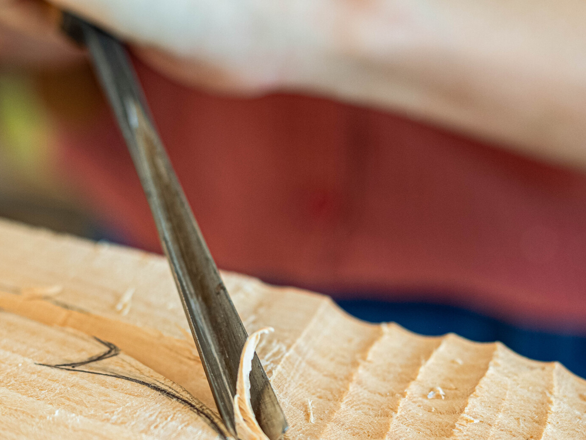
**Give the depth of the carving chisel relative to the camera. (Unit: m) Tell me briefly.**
The camera is separated from the carving chisel by 0.281 metres.

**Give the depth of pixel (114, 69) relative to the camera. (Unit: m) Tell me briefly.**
The camera is separated from pixel (114, 69) by 0.337 metres.

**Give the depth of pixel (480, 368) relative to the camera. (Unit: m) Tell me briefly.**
The camera is separated from pixel (480, 368) by 0.265 metres.

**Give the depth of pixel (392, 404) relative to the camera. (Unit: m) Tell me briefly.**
The camera is separated from pixel (392, 404) by 0.255 metres.

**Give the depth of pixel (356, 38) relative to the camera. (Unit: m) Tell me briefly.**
The camera is separated from pixel (356, 38) by 0.362 metres.

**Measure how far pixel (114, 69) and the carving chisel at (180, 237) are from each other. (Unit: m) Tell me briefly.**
The segment joining pixel (114, 69) and the carving chisel at (180, 237) has a length of 0.080 metres.

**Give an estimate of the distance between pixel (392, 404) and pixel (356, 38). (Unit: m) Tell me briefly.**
From pixel (392, 404) to pixel (356, 38) it is 0.151 metres.

